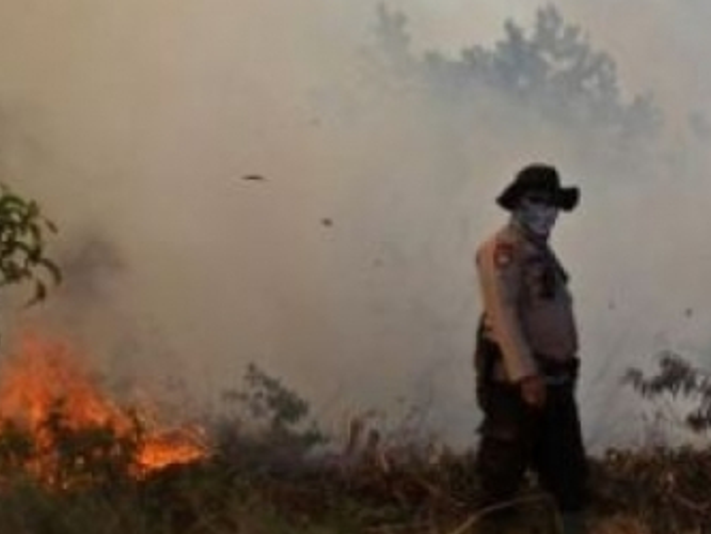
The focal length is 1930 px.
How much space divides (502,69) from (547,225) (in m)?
5.09

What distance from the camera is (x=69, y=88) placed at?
493 inches

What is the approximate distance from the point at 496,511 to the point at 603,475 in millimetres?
1087

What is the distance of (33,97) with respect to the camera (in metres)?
12.4

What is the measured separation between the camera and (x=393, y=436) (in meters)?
9.62

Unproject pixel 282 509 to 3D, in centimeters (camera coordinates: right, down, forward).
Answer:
(-32, 108, 873)

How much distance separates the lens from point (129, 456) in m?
8.64

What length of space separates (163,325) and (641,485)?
4164 mm

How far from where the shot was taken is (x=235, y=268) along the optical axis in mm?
11965

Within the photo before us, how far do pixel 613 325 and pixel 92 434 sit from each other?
14.1ft

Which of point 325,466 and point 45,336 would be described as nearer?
point 325,466

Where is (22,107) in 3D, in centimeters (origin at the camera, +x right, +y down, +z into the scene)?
(-208, -100, 1238)

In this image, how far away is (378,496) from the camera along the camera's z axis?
29.2 feet

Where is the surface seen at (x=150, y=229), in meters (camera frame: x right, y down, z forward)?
(-1.24, -0.23, 11.99)

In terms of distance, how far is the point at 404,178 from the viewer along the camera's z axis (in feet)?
40.7

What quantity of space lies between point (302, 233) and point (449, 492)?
373cm

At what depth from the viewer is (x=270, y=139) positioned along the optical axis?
12.5 meters

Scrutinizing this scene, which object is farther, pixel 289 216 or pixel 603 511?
pixel 289 216

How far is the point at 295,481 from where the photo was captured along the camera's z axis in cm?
922

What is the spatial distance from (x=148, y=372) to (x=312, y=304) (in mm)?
1162

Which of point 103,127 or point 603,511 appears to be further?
point 103,127
